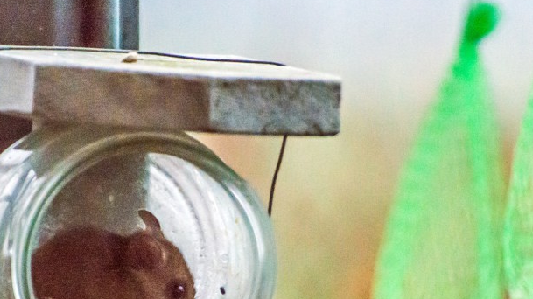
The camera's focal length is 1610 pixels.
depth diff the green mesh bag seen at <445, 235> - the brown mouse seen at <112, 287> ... 147 mm
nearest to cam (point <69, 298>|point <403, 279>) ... Point <69, 298>
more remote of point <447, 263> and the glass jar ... Point <447, 263>
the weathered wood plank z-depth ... 585 mm
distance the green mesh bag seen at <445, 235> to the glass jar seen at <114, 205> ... 214 mm
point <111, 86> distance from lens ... 585 mm
